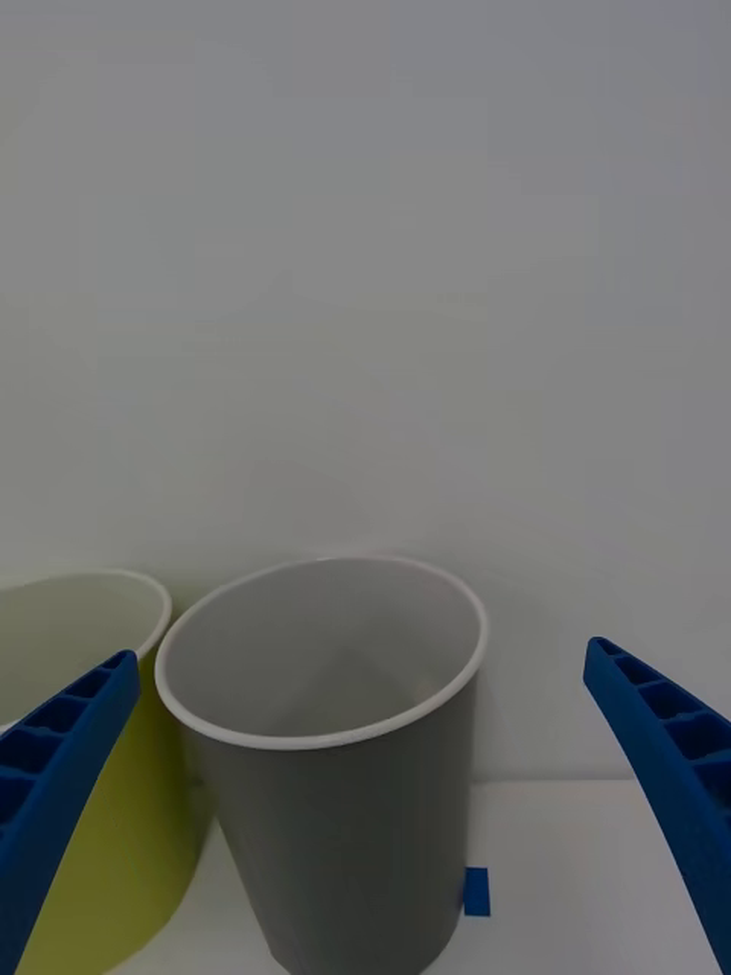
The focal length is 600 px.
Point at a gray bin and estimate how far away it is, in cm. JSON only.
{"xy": [334, 739], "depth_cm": 28.1}
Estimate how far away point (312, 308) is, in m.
0.407
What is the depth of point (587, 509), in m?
0.440
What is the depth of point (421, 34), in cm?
34.9
